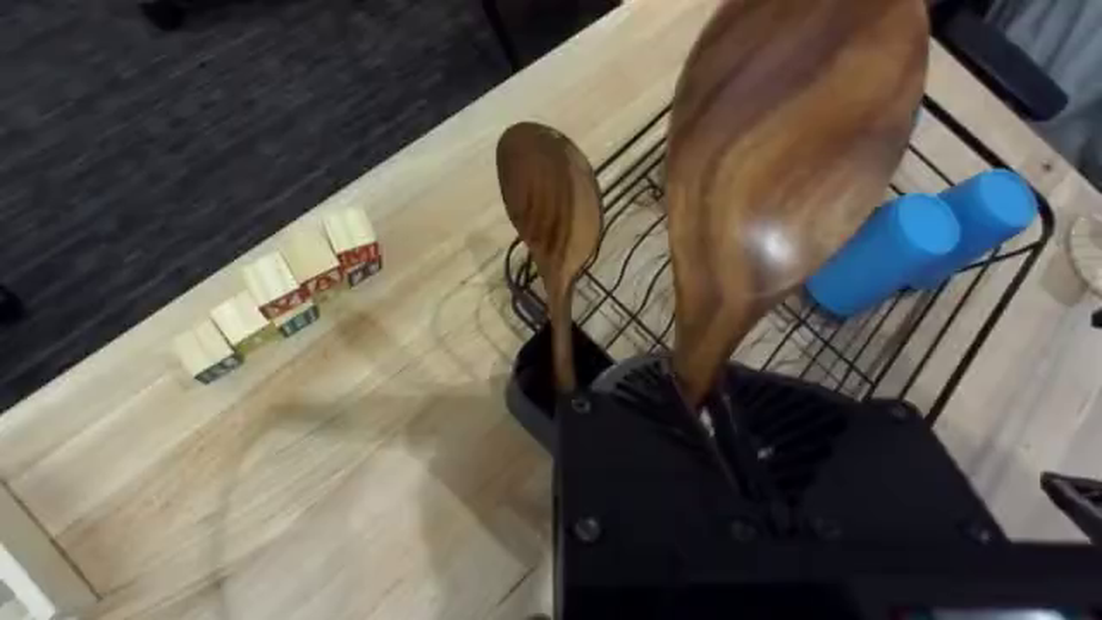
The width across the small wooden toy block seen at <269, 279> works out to 0.028 meters.
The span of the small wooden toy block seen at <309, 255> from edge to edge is 0.030 meters.
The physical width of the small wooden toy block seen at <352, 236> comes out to 0.030 meters.
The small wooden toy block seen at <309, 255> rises 0.059 meters from the table.
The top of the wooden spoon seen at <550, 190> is 0.224 meters above the table.
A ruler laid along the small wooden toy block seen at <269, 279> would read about 0.041 meters.
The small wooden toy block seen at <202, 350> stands 0.029 meters high.
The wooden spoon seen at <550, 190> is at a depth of 0.320 meters.
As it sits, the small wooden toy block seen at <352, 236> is 0.059 meters tall.
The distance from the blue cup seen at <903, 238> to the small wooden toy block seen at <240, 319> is 0.474 meters.
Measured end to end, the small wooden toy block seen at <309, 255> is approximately 0.054 meters.
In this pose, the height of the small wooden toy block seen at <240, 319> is 0.030 meters.
